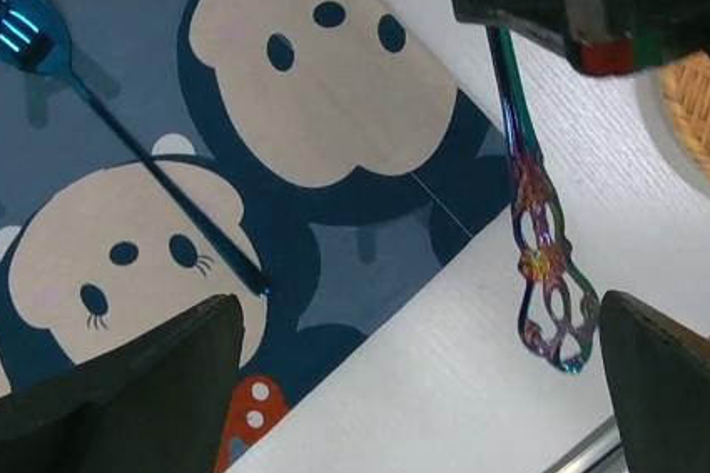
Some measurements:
How much reach is still needed along the approach axis to get level with the blue spoon at (91, 94) (centimetres)? Number only.
18.5
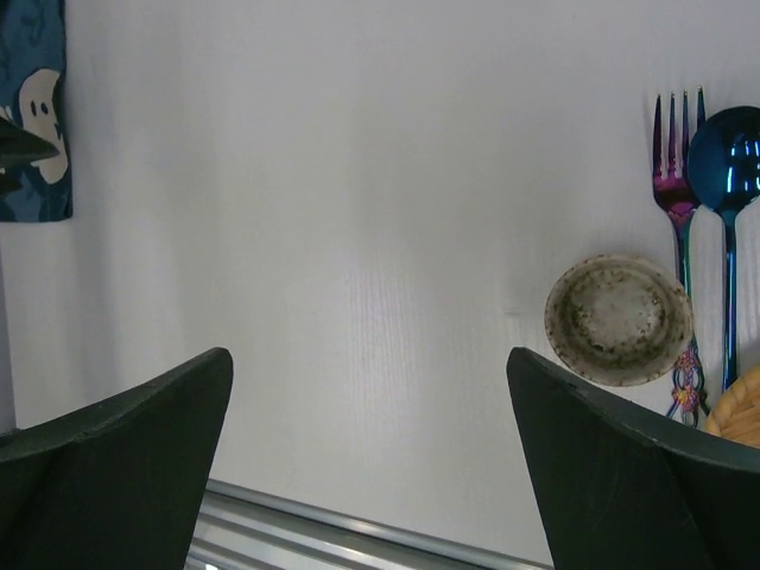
How much reach is still needed along the approach axis to get level with the cup (centimetres)? Number only.
8.2
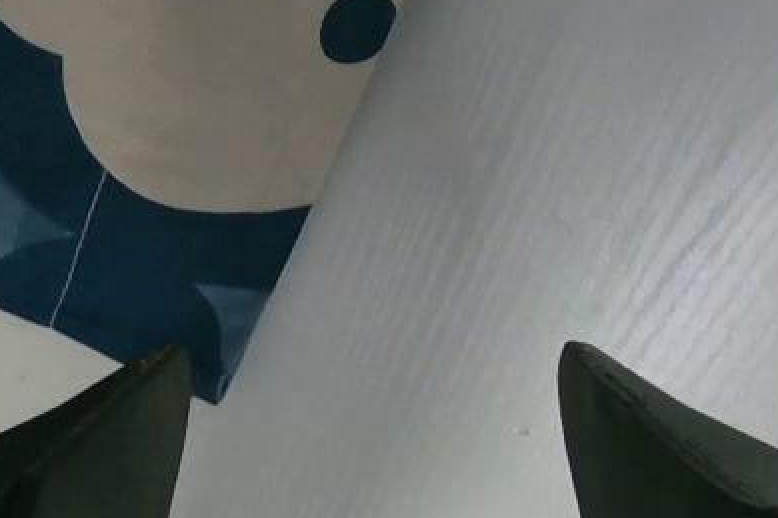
How much reach is still needed along the approach axis to get level with the placemat at (117, 45) (centimetres)? Number only.
6.7
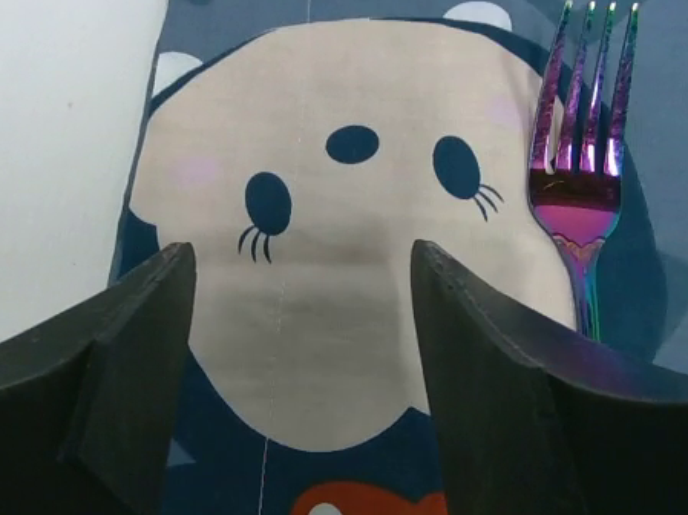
How much reach is still needed along the approach axis to get level with the fork at (584, 166) (centimetres)? Number only.
3.3
